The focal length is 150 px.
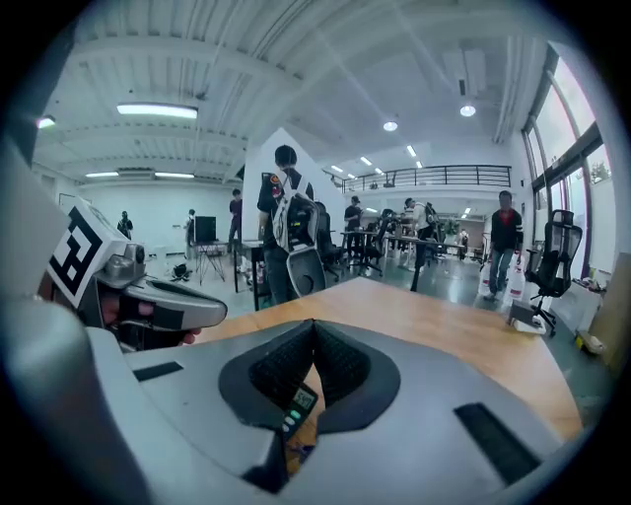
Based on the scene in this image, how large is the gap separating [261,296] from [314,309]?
3.667 ft

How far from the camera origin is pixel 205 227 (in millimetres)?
2381

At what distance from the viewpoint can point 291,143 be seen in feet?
11.523

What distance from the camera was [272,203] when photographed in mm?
1031

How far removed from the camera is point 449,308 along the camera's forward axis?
1.685 ft

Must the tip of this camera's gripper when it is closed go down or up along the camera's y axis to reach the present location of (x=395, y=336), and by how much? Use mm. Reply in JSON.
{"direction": "down", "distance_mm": 220}

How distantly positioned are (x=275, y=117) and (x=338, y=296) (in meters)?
2.451

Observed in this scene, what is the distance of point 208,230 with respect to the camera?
2.424m

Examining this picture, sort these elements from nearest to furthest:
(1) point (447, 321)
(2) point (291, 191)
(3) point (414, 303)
1. (1) point (447, 321)
2. (3) point (414, 303)
3. (2) point (291, 191)

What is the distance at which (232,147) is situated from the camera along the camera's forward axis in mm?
2495

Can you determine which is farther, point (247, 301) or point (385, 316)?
point (247, 301)

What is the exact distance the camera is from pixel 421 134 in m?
3.963

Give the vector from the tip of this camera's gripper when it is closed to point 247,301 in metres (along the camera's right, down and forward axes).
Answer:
(-0.968, 0.703, 1.858)

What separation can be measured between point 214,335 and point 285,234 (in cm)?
75.3

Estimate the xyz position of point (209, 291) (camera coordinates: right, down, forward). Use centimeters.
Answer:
(-174.1, 70.0, 208.5)

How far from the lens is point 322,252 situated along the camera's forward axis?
2029mm

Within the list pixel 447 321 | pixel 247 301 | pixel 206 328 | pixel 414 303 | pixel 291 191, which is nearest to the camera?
pixel 206 328

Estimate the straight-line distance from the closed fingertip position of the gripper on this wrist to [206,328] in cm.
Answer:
46.4

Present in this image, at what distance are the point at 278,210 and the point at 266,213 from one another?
135 mm

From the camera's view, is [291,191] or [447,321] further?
[291,191]

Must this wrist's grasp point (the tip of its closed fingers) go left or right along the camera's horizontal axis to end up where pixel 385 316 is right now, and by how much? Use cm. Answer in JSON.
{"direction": "right", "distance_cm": 27.4}

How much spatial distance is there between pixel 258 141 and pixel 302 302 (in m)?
2.988

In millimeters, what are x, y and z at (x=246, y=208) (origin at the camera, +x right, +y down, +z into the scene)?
(-1410, -824, 2834)

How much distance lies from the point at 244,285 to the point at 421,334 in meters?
2.667

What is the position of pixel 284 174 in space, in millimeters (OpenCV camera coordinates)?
(-233, -555, 1024)

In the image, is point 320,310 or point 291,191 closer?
point 320,310

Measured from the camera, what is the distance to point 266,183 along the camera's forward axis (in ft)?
3.312
